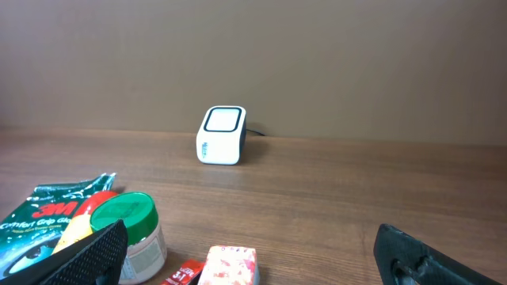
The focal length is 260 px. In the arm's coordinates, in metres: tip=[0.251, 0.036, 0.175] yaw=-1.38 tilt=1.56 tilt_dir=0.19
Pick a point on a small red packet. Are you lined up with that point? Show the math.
Small red packet: at (191, 268)
Going straight down, the gripper lands: below the image
Error right in the image ≈ -0.074 m
Error up in the image ≈ 0.128 m
Image right, in the arm's axes = (cos(yaw), sin(yaw)) = (cos(-1.38), sin(-1.38)) = (0.190, -0.982)
Image up, in the arm's axes = (-sin(yaw), cos(yaw)) = (0.982, 0.190)
Move = error right × image right + error up × image up = -0.074 × (0.190, -0.982) + 0.128 × (0.982, 0.190) = (0.112, 0.097) m
Target = tip + move = (0.251, 0.036) + (0.112, 0.097) = (0.363, 0.133) m
Distance to move = √(0.112² + 0.097²) = 0.148 m
Lined up (within 0.02 m)? 0.148 ≥ 0.02, so no
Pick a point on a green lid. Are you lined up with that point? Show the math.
Green lid: at (129, 207)
Going straight down, the gripper lands: below the image
Error right in the image ≈ -0.138 m
Error up in the image ≈ 0.152 m
Image right, in the arm's axes = (cos(yaw), sin(yaw)) = (cos(-1.38), sin(-1.38)) = (0.190, -0.982)
Image up, in the arm's axes = (-sin(yaw), cos(yaw)) = (0.982, 0.190)
Move = error right × image right + error up × image up = -0.138 × (0.190, -0.982) + 0.152 × (0.982, 0.190) = (0.123, 0.164) m
Target = tip + move = (0.251, 0.036) + (0.123, 0.164) = (0.374, 0.200) m
Distance to move = √(0.123² + 0.164²) = 0.205 m
Lined up (within 0.02 m)? 0.205 ≥ 0.02, so no
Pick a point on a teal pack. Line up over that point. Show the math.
Teal pack: at (32, 228)
Going straight down, the gripper lands: below the image
Error right in the image ≈ -0.310 m
Error up in the image ≈ 0.196 m
Image right, in the arm's axes = (cos(yaw), sin(yaw)) = (cos(-1.38), sin(-1.38)) = (0.190, -0.982)
Image up, in the arm's axes = (-sin(yaw), cos(yaw)) = (0.982, 0.190)
Move = error right × image right + error up × image up = -0.310 × (0.190, -0.982) + 0.196 × (0.982, 0.190) = (0.134, 0.342) m
Target = tip + move = (0.251, 0.036) + (0.134, 0.342) = (0.385, 0.378) m
Distance to move = √(0.134² + 0.342²) = 0.367 m
Already lined up (within 0.02 m)? 0.367 ≥ 0.02, so no
